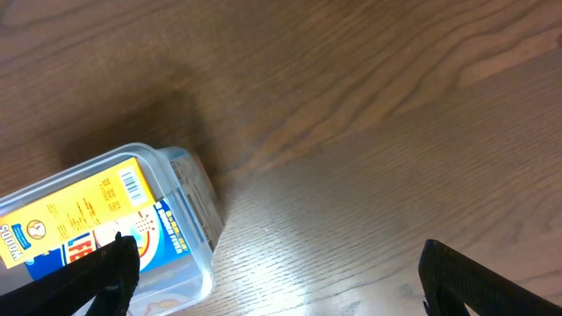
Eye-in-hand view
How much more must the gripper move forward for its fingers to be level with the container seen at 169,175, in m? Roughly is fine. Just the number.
0.12
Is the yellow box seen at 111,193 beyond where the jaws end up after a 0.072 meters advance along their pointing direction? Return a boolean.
true
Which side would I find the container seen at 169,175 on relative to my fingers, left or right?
left
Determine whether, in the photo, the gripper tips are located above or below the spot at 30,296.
above
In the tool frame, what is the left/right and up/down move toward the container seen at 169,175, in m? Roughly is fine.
left 0.08 and down 0.03
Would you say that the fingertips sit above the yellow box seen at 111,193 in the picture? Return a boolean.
false
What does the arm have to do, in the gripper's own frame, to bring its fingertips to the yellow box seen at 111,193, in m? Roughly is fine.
left 0.13, down 0.04 and forward 0.11
